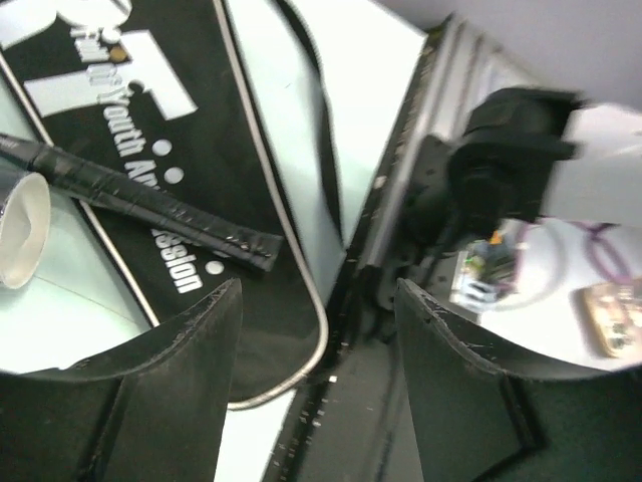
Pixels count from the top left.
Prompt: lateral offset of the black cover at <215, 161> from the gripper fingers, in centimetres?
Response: Approximately 8.3 cm to the left.

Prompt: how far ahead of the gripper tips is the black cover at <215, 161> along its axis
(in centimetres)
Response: About 16.4 cm.

